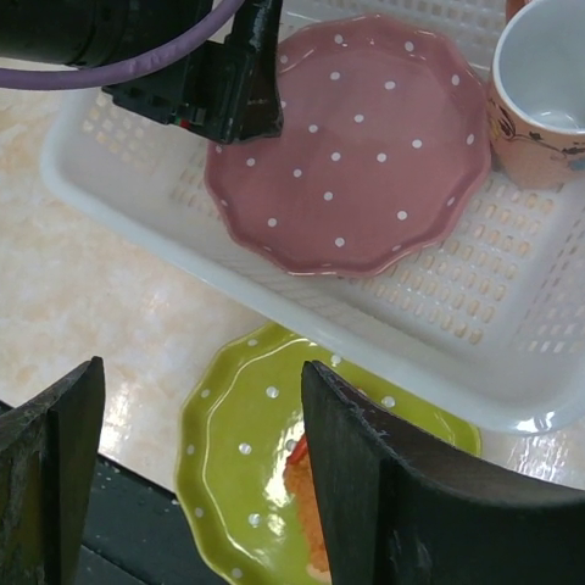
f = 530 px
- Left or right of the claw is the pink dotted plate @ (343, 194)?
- Right.
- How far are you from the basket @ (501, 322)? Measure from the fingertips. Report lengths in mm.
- 259 mm.
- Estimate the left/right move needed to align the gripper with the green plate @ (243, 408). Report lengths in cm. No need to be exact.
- Right 2 cm.
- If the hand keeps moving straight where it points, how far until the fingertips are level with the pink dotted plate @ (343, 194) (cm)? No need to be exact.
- 22 cm.
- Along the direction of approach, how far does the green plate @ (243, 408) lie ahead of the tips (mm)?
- 99 mm.
